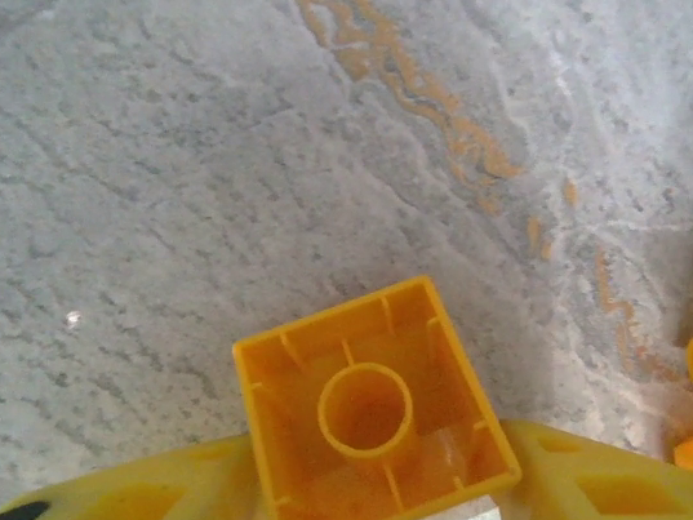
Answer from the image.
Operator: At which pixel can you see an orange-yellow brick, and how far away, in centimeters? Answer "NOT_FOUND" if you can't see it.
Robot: [367, 420], 8.5 centimetres
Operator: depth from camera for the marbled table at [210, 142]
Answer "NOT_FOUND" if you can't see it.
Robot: 7.8 centimetres
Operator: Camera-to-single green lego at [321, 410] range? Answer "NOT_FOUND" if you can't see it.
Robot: NOT_FOUND
